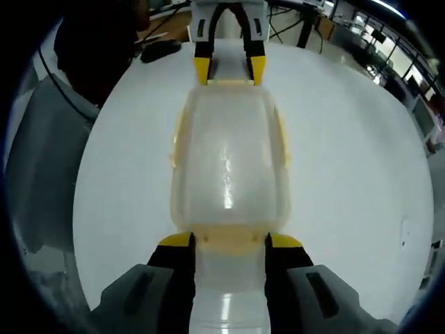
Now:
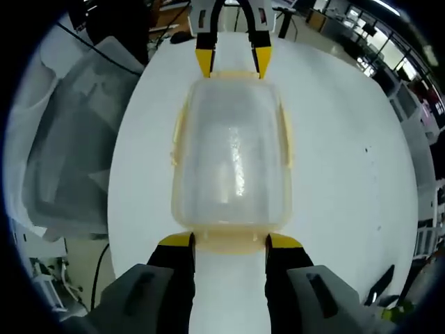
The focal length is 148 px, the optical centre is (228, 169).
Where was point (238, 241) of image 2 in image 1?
moved
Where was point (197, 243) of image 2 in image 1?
on the gripper
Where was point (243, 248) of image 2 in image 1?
moved
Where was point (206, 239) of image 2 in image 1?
moved
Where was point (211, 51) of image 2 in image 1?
moved
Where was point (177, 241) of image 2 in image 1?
on the gripper
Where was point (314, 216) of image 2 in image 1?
out of view
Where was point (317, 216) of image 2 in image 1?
out of view
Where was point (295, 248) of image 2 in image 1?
on the gripper
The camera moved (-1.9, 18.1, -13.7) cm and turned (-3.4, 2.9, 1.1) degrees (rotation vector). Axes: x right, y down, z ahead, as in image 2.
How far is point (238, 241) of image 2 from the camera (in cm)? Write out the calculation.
Same point in image 1: it moved, so can't triangulate
Estimated depth ≈ 11.5 cm
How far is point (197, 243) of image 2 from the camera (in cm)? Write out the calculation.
Same point in image 1: it moves with the camera, so can't triangulate
Estimated depth ≈ 11.5 cm
